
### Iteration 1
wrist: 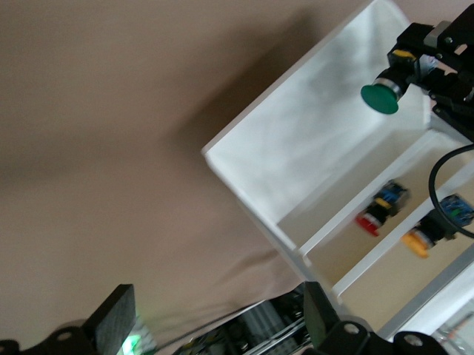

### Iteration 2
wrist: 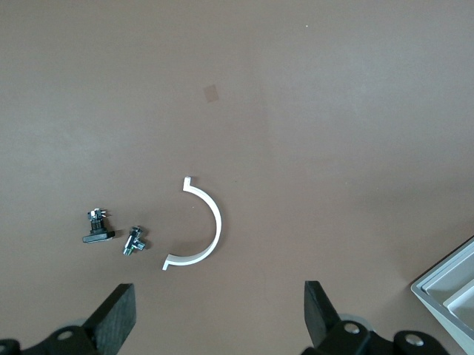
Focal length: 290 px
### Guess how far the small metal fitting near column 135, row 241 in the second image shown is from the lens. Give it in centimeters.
56.9 centimetres

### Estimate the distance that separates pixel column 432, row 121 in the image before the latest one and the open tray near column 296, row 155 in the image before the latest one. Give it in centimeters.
18.8 centimetres

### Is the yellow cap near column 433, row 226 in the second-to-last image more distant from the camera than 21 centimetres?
yes

